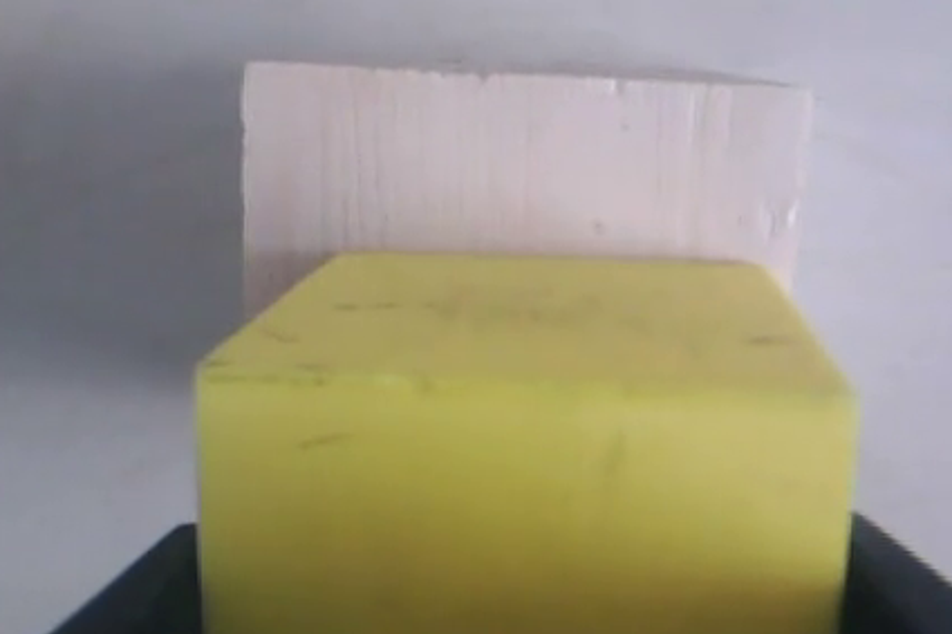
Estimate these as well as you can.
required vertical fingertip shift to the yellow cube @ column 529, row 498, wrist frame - 0.025 m up
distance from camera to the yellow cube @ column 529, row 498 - 0.093 m
